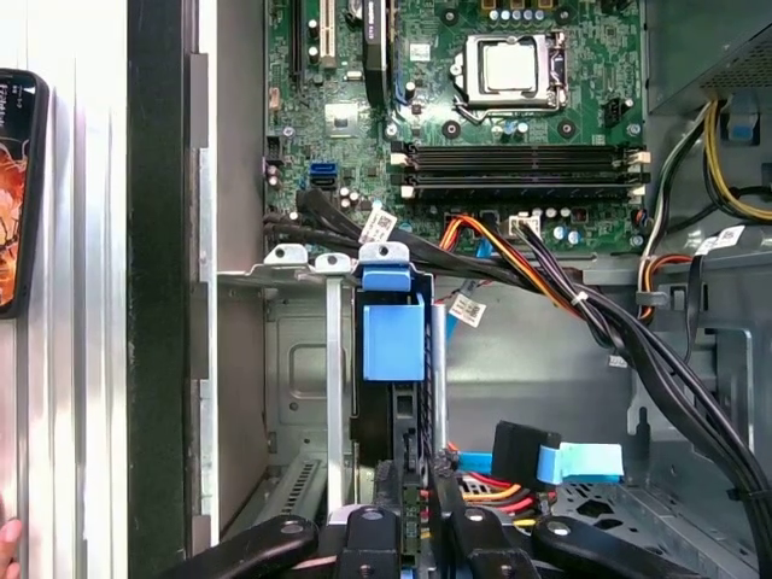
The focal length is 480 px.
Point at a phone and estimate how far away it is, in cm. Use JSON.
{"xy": [25, 93], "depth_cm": 31.9}
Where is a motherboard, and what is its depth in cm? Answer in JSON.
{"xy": [427, 111], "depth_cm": 31.2}
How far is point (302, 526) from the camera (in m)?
0.105
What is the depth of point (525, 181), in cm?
30.3
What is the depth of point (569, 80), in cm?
31.2
